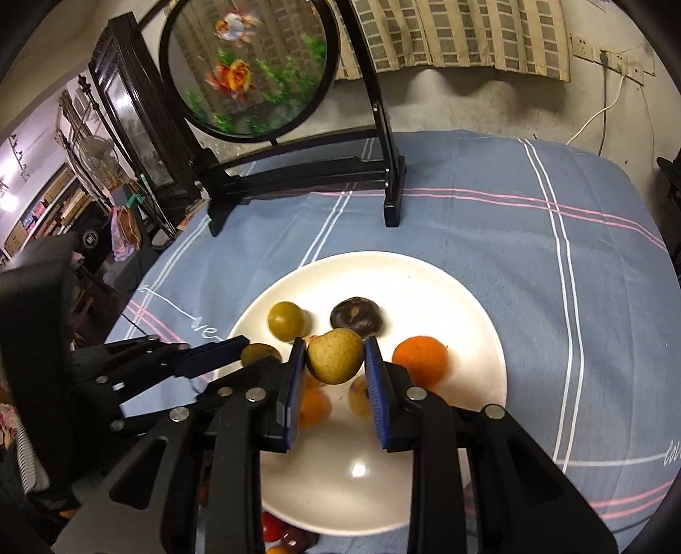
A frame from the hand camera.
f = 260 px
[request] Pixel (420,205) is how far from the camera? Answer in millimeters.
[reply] 328 mm.
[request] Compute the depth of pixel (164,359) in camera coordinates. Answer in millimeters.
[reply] 127 mm.
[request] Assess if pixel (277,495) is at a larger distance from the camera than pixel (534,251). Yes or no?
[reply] No.
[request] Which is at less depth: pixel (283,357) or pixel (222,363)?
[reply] Pixel (222,363).
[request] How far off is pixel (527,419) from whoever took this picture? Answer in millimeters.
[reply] 142 mm.
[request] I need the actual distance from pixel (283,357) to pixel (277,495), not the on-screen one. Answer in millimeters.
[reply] 135 mm.
